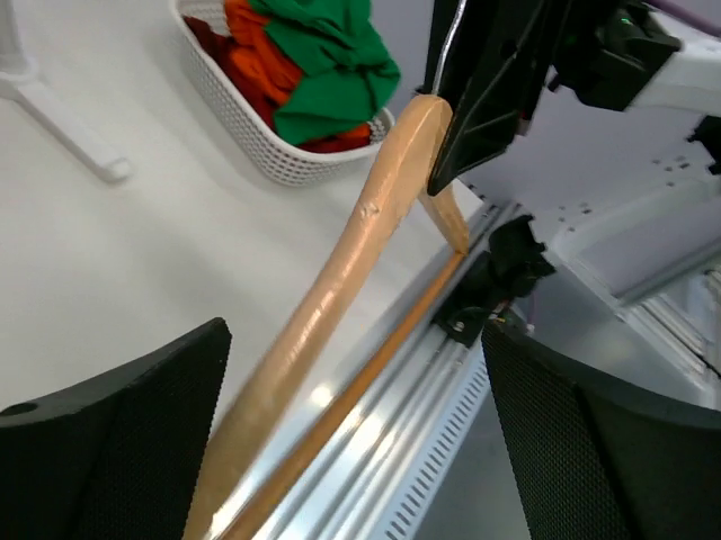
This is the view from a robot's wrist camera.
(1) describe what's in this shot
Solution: A wrist camera view shows two dark gripper fingers at the bottom edge, a long tan strip rising to a black robotic gripper, and a white basket of green, orange and dark red cloth on a white surface.
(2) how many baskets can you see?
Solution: There is one basket.
(3) In terms of distance from the camera, does the point at <662, 133> exceed the point at <691, 109>?
Solution: yep
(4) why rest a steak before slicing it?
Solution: Resting lets the juices settle back into the meat so less runs out when you cut it.
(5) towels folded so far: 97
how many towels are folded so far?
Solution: 97 towels have been folded so far.
(6) So how far away from us is the basket @ <265, 141> in this picture in inches? Digits only.
Solution: 22.2
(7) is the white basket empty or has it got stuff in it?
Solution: Filled with cloth
(8) What's the range from the camera to the point at <62, 241> in inches? Digits only.
Solution: 17.5
